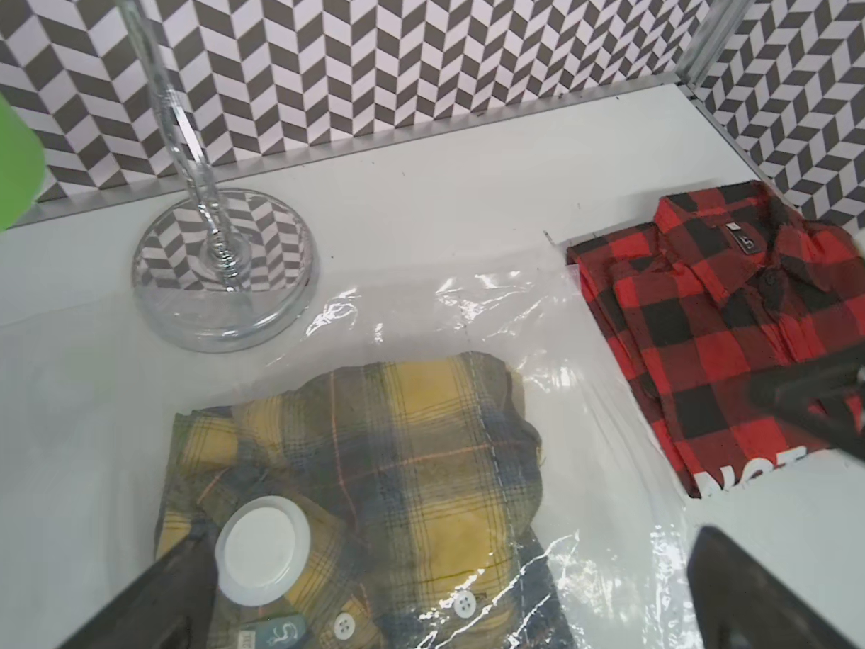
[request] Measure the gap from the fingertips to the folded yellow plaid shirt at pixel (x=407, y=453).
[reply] About 213 millimeters.
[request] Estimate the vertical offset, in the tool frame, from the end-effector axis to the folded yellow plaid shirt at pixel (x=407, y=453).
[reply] 149 millimeters down.
